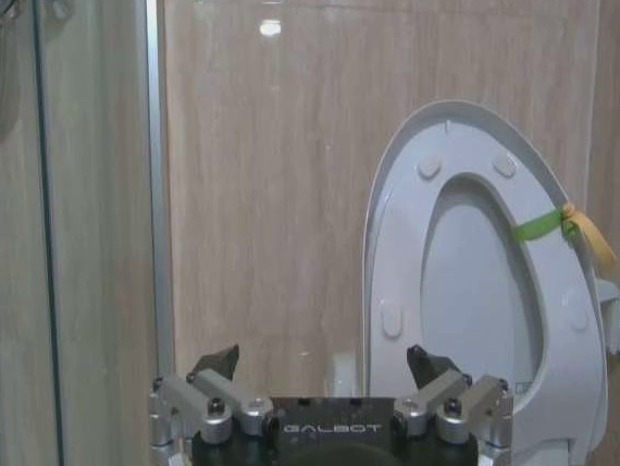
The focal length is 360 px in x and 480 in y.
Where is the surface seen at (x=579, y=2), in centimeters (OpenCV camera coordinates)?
(69.4, -44.5, 92.0)

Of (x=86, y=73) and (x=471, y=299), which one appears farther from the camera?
(x=86, y=73)

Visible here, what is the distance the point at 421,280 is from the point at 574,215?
264mm

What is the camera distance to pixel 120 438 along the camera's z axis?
0.798 m

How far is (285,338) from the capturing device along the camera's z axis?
0.900 m

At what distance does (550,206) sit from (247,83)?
67.9 cm

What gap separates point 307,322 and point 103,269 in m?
0.489

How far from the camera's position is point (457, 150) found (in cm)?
62.9

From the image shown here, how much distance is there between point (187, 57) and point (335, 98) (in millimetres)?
372

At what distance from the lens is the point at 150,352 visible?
0.852 meters

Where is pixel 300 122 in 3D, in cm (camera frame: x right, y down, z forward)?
(-2.5, -20.7, 89.2)

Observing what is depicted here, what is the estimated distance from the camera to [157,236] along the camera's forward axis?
2.851ft

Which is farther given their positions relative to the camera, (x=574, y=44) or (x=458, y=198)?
(x=574, y=44)

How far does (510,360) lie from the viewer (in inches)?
24.28

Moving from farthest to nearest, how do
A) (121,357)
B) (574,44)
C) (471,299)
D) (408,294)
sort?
(574,44)
(121,357)
(471,299)
(408,294)

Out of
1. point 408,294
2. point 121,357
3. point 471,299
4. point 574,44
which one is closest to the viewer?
point 408,294

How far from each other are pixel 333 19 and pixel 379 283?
1.835 ft

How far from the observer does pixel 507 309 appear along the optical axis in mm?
627

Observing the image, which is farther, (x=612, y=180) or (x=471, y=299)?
(x=612, y=180)

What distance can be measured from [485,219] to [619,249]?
0.479 m

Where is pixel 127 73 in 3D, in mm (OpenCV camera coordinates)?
(-434, -283, 844)

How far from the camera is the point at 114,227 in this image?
81.6 centimetres

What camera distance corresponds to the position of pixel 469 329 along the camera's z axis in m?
0.627
